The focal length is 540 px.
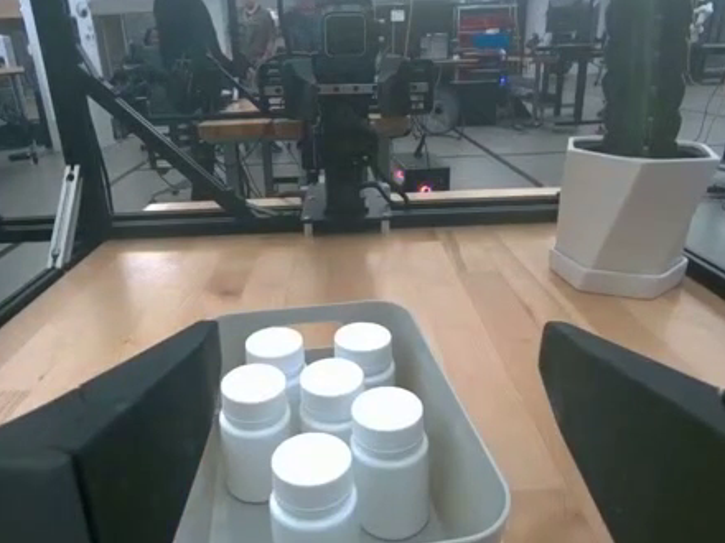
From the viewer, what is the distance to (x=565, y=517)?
295 millimetres

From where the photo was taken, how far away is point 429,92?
0.572m

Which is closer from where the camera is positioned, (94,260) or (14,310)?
(14,310)

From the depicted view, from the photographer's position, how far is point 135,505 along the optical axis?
0.218 ft

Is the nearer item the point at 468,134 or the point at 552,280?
the point at 552,280

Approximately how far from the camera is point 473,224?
76.7 cm

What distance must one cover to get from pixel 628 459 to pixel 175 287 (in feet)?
1.862

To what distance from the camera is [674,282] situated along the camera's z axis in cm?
55.0

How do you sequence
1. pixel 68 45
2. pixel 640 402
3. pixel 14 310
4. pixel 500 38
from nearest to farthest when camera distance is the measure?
pixel 640 402, pixel 14 310, pixel 68 45, pixel 500 38

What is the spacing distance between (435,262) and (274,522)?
43.5 cm

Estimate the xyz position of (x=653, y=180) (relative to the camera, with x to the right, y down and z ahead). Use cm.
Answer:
(26.0, -8.2, 48.5)

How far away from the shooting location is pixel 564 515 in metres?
0.296

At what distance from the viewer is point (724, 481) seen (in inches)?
2.67

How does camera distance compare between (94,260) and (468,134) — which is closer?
(94,260)

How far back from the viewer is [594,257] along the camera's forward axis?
537 mm

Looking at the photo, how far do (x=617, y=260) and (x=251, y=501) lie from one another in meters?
0.412

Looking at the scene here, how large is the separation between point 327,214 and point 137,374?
2.220ft

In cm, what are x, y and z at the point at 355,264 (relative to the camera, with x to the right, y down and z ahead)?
(-1.0, -0.9, 63.9)

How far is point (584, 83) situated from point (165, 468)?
5.061 metres

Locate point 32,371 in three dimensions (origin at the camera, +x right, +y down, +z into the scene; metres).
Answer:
(-0.279, 0.084, 0.435)

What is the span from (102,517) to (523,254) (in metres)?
0.635

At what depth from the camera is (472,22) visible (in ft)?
14.065

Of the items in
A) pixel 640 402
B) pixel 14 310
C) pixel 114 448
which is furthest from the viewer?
pixel 14 310
